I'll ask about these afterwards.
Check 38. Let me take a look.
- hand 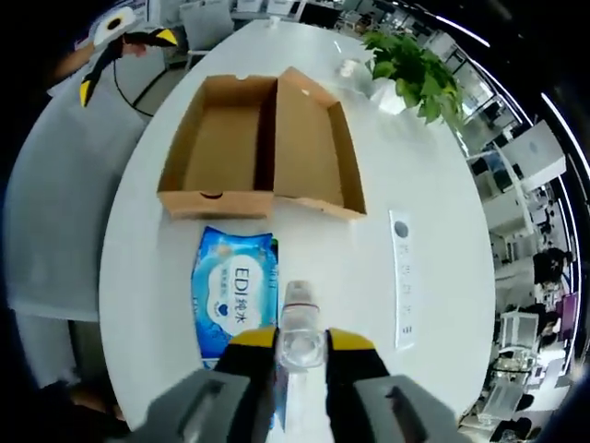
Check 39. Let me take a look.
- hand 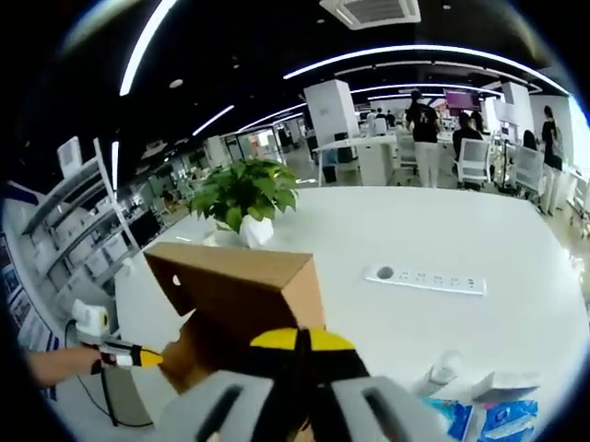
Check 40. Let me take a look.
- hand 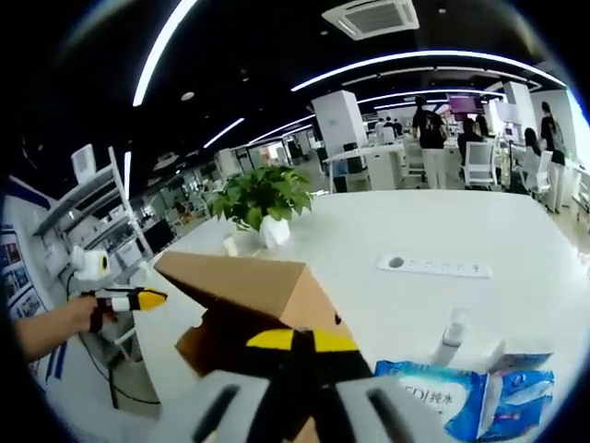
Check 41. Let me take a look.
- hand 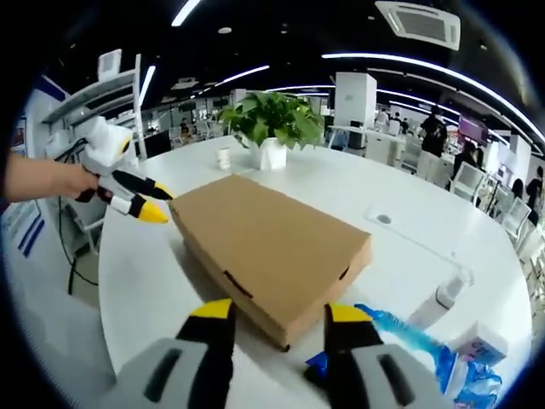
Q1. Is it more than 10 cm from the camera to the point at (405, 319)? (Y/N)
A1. Y

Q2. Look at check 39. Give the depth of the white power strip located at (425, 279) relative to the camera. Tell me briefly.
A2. I'd say 36.0 cm.

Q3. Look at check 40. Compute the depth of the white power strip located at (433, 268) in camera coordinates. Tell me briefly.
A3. Somewhere near 37.8 cm.

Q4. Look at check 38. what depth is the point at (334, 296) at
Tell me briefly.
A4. That's 30.5 cm.

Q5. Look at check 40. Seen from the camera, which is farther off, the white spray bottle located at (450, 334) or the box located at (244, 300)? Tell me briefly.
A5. the white spray bottle

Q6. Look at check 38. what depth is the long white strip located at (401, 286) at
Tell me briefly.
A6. Its depth is about 34.6 cm.

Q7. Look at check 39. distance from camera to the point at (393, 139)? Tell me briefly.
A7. 256.9 cm or so.

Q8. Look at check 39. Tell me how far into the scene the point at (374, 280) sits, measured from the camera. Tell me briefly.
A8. It's about 40.9 cm away.

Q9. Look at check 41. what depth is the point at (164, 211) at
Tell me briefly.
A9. It's 42.5 cm away.

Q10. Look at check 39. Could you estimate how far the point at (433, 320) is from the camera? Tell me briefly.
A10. Close to 27.5 cm.

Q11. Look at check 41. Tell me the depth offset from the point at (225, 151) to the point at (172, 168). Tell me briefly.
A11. Estimated 11.8 cm.

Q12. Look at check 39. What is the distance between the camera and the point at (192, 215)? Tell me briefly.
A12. That's 141.6 cm.

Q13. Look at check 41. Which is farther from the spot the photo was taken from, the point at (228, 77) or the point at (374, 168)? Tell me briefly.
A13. Looks like the point at (228, 77).

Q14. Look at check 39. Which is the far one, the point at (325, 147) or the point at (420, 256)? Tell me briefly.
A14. The more distant is the point at (325, 147).

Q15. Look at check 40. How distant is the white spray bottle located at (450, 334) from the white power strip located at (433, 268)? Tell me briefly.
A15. Just about 26.2 cm.

